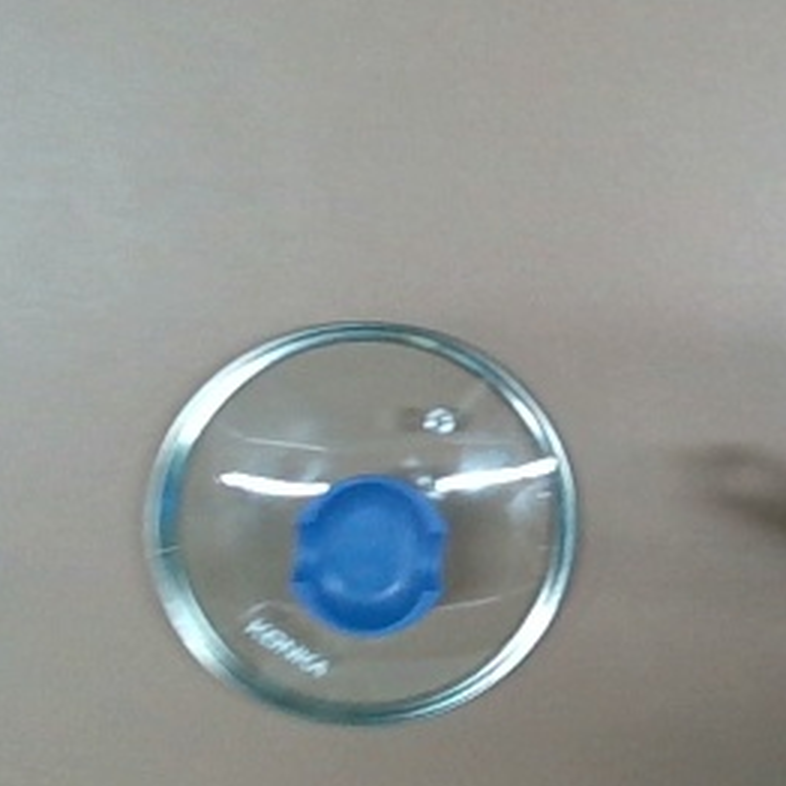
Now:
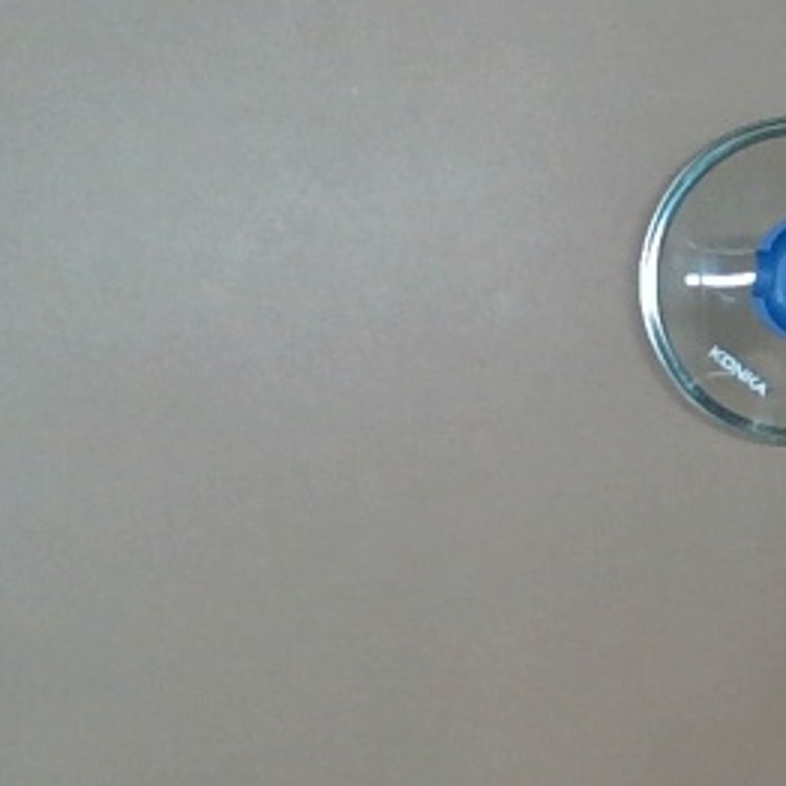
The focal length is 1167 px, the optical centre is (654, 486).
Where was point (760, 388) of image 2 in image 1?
[316, 667]
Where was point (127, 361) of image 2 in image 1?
out of view
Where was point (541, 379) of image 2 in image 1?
[17, 662]
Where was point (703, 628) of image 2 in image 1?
out of view
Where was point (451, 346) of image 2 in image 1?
out of view
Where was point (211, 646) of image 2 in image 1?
out of view
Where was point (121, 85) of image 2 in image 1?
out of view
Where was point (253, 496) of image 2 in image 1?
out of view
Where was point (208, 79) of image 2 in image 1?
out of view
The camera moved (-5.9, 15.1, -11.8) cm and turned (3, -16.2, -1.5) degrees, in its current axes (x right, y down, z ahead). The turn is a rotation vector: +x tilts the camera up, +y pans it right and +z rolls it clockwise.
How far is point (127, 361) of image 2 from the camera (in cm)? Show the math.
In image 1: out of view, so can't triangulate
Depth by eye ≈ 64.5 cm
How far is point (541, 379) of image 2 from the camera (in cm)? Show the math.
In image 1: (17, 662)
Lens distortion: small
Without the rotation = (17, 662) rotated by (-3, 16.2, 1.5) degrees = (389, 693)
Disparity in y = 693 − 379 = 314 px
Pixels from centre = 693 − 486 = 207 px
Depth = (focal length × move down − pixels from centre × move ahead) / disparity = (1167 × 15.1 − 207 × (-11.8)) / 314 = (17621.7 − (-2442.6)) / 314 = 20064.3 / 314 = 63.9 cm
